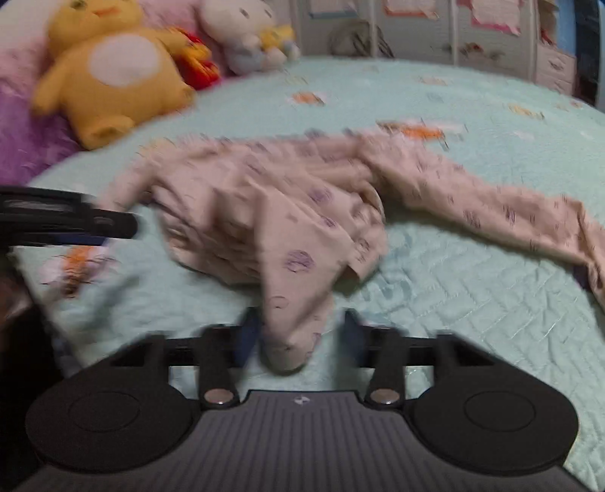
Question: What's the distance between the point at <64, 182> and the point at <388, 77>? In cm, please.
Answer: Estimated: 100.0 cm.

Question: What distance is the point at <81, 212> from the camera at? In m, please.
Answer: Close to 0.127 m.

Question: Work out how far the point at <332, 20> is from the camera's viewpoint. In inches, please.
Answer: 72.8 in or so.

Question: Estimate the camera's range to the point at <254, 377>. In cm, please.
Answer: It's roughly 15.0 cm from the lens.

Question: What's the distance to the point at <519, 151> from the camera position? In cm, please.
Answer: Around 34.5 cm.

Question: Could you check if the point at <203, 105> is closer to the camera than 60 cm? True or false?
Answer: False.

